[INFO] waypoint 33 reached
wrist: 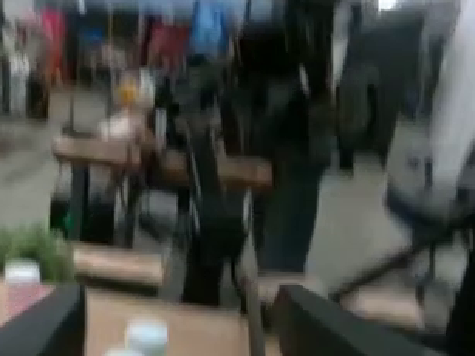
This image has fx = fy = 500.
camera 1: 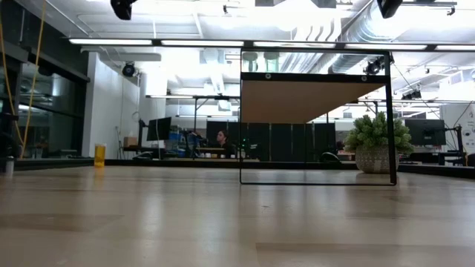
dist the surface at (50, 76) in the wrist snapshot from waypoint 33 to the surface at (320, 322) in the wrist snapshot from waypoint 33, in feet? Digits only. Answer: 18.2
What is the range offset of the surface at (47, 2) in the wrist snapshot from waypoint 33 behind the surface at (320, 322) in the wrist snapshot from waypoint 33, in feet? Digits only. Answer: 16.0
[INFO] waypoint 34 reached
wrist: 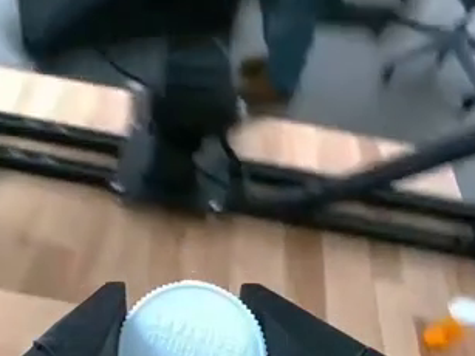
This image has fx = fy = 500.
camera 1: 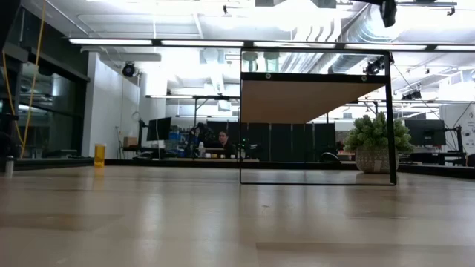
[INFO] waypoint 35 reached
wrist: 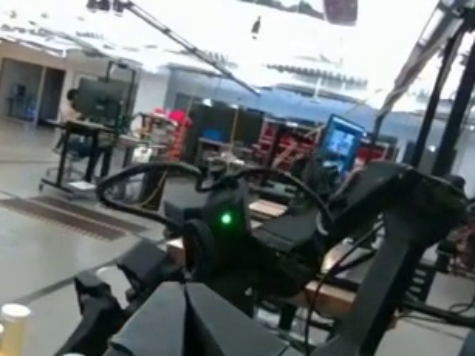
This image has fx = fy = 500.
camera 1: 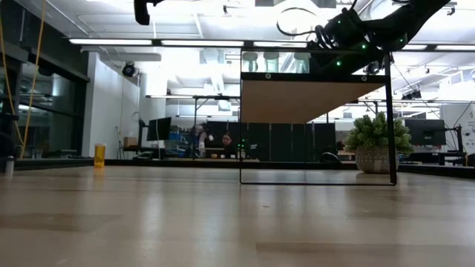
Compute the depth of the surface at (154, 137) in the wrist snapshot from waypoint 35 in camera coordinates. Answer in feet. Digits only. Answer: 18.2
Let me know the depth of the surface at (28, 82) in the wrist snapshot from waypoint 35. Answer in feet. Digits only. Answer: 17.8
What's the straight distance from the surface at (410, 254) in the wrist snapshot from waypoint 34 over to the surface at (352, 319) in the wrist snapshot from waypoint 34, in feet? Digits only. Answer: 0.4
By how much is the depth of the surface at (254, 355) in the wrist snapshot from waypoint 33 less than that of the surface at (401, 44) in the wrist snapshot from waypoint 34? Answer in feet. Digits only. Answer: 7.7
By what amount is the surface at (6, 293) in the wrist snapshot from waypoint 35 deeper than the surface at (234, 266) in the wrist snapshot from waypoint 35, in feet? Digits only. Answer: 7.7
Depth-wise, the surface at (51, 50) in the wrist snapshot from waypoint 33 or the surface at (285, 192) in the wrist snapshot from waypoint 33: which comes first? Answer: surface at (285, 192) in the wrist snapshot from waypoint 33
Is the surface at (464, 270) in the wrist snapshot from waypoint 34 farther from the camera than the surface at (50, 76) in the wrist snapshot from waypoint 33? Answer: no
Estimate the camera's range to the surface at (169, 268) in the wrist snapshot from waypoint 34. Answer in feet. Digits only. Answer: 1.6
